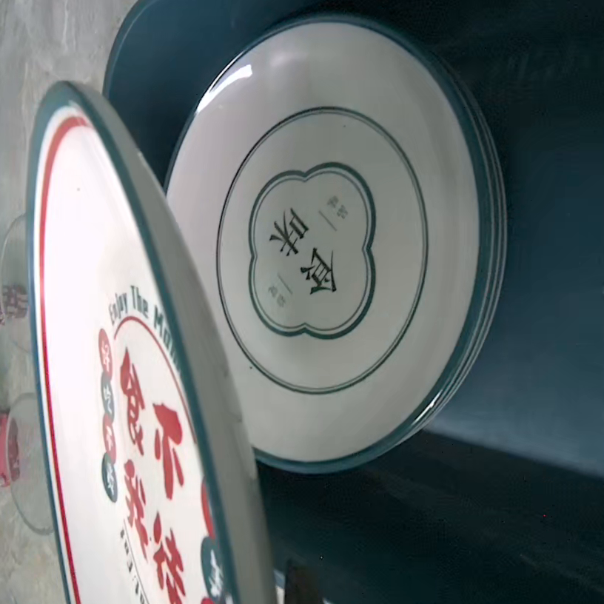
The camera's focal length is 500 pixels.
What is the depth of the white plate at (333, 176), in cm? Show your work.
Actual size: about 17.9 cm
Edge pixels: (280, 28), (419, 427)
Apparent size = sqrt((419 - 280)^2 + (427 - 28)^2) = 423 px
Distance from the camera = focal length * actual size / apparent size = 500 * 17.9 / 423 = 21.2 cm
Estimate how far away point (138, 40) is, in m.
0.266
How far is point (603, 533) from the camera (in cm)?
19.0
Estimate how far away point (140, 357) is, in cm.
14.2
